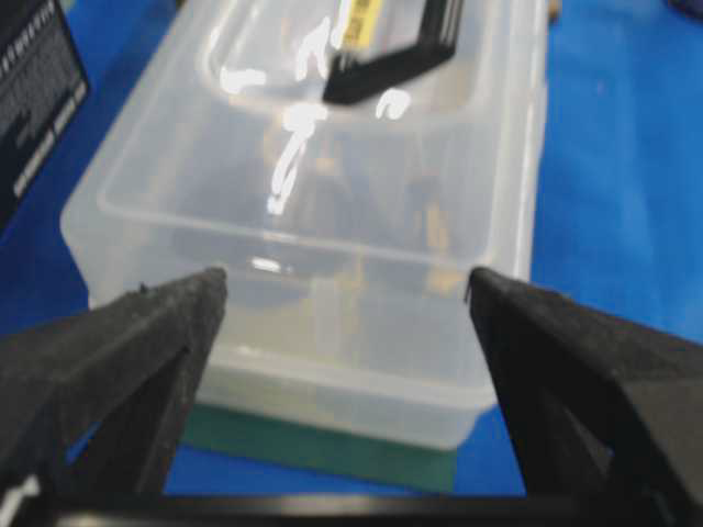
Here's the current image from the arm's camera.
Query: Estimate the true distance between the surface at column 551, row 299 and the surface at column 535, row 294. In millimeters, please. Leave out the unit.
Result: 4
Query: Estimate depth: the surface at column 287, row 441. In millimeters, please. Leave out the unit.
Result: 343
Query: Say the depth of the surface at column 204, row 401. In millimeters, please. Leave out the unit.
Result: 355
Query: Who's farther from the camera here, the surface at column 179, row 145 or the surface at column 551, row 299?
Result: surface at column 179, row 145
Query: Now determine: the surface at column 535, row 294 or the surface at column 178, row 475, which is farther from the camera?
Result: surface at column 178, row 475
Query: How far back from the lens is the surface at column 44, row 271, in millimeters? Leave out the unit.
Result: 401
